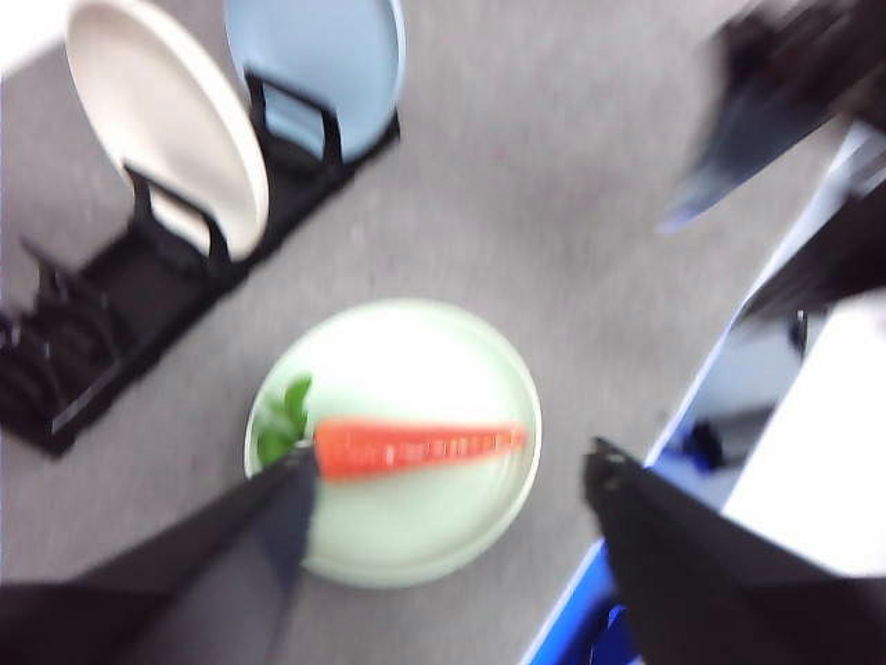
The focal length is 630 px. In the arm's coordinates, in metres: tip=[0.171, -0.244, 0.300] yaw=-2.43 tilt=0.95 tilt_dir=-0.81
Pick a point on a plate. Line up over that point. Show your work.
Plate: at (403, 527)
Spot straight below the gripper: (489, 652)
Gap right in the picture ≈ -0.052 m
Gap up in the picture ≈ 0.073 m
Picture right, in the arm's axes = (cos(yaw), sin(yaw)) = (cos(-2.43), sin(-2.43)) = (-0.757, -0.653)
Picture up, in the arm's axes = (-sin(yaw), cos(yaw)) = (0.653, -0.757)
Move = gap right × picture right + gap up × picture up = -0.052 × (-0.757, -0.653) + 0.073 × (0.653, -0.757) = (0.087, -0.021) m
New position = tip + move = (0.171, -0.244) + (0.087, -0.021) = (0.258, -0.265) m
Distance to move = √(0.087² + (-0.021)²) = 0.089 m
Lined up before the move (within 0.02 m)? 0.089 ≥ 0.02, so no
